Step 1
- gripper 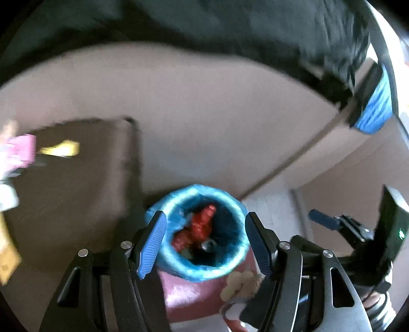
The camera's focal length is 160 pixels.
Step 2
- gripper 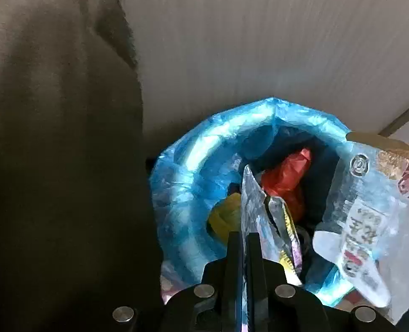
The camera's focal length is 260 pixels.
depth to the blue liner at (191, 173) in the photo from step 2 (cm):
25
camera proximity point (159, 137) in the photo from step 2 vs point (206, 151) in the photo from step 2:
point (206, 151) in the photo from step 2
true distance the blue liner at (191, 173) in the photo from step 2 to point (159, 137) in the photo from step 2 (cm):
13
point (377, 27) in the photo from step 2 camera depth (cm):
16
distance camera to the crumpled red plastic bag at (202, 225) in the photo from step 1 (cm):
42
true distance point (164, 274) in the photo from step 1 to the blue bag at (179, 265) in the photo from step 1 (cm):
28
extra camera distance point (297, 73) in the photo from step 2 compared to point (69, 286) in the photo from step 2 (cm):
16
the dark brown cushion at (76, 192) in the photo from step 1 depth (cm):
11
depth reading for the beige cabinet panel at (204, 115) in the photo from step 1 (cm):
20
